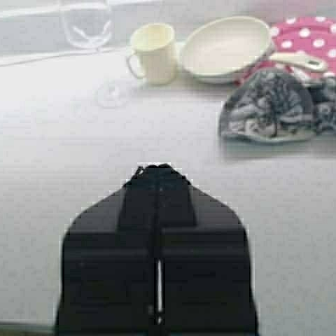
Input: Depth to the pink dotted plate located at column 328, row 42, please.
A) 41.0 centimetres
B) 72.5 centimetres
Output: B
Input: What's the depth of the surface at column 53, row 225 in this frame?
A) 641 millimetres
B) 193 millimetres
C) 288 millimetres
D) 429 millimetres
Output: A
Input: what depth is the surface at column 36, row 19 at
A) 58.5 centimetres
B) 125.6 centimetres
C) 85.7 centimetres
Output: C
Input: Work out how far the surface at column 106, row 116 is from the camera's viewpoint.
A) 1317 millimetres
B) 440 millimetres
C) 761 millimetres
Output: C
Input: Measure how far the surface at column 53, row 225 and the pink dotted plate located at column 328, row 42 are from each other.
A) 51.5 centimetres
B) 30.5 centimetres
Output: A
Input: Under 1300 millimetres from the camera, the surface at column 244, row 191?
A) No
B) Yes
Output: B
